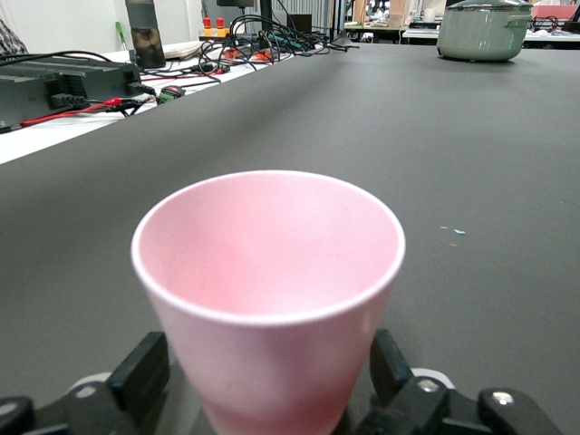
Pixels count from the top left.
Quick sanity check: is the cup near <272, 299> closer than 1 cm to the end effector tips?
No

